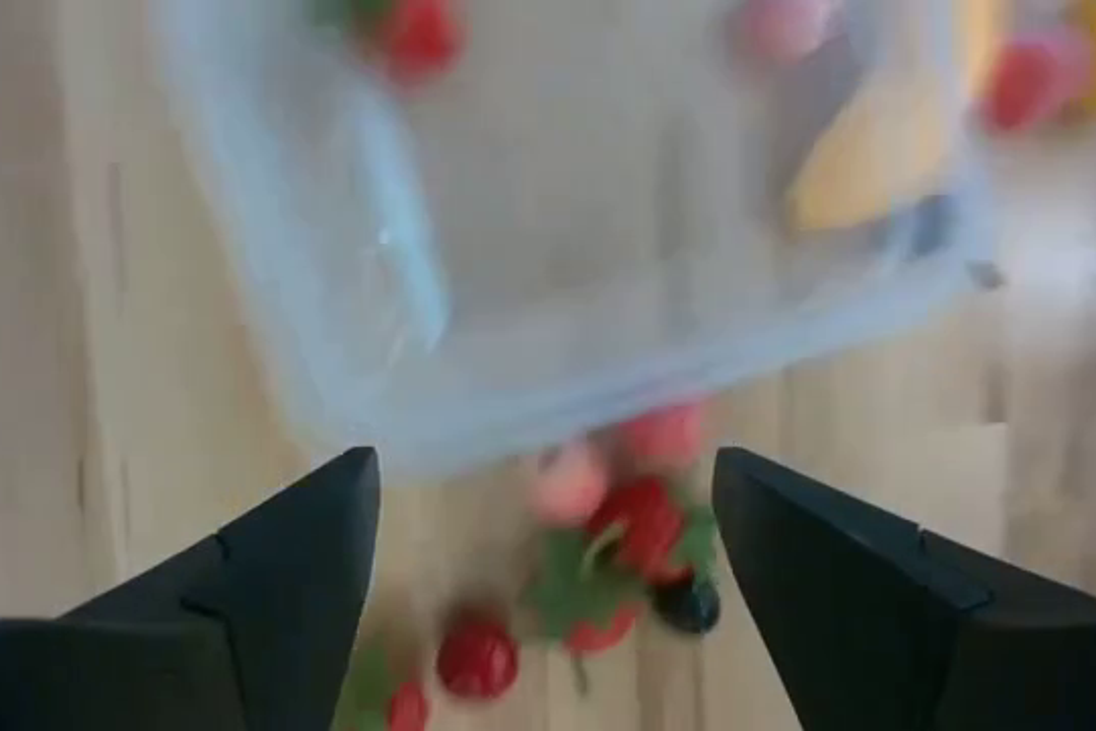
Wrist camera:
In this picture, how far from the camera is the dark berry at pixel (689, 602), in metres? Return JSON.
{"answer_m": 0.210}

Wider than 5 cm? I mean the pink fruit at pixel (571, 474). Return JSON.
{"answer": false}

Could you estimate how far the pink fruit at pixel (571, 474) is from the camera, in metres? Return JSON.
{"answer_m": 0.198}

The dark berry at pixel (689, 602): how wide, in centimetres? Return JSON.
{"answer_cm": 2.0}

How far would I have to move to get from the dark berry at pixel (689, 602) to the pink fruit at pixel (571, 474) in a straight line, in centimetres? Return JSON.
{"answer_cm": 5.9}

